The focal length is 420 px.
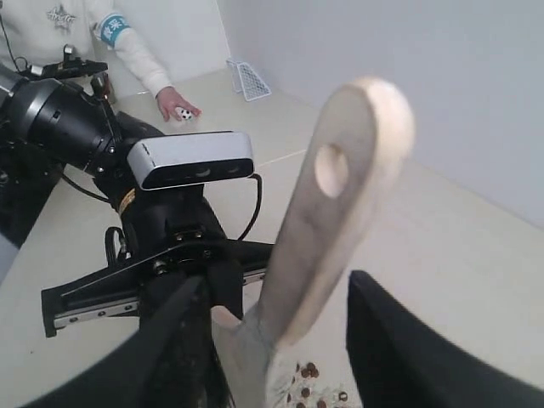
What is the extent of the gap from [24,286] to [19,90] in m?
0.439

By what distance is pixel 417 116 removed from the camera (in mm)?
674

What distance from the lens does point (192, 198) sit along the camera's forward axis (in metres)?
0.284

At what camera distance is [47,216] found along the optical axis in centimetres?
88.0

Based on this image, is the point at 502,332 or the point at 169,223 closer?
the point at 169,223

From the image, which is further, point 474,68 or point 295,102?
point 295,102

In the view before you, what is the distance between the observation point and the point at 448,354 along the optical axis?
7.6 centimetres

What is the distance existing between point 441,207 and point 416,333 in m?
0.542

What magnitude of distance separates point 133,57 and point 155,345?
64.40 inches

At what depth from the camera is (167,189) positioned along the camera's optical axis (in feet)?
0.923

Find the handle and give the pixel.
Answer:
(339,204)

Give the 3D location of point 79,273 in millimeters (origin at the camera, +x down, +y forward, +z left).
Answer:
(131, 650, 294)

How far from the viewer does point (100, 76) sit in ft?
5.959

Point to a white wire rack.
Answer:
(248, 81)

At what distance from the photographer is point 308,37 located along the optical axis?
100.4 centimetres

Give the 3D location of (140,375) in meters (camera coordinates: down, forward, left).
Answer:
(0.032, 0.071, 0.022)

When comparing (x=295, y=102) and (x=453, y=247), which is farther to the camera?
(x=295, y=102)

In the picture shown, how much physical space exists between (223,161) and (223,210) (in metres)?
0.485

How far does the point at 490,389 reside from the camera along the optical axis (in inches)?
2.51
